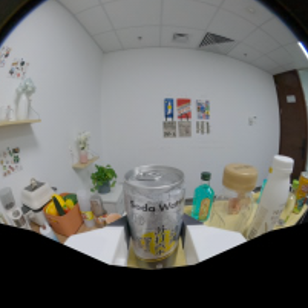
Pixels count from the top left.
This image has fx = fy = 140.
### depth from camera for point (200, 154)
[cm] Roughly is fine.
The camera is 196 cm from point (200, 154).

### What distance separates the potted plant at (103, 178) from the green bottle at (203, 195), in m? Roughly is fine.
Estimated: 1.21 m.

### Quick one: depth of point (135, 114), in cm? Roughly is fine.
About 186 cm.

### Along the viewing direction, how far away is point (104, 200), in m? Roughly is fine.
Close to 1.16 m.

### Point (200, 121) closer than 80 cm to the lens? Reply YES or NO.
NO

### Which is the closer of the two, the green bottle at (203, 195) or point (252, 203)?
Point (252, 203) sits closer.

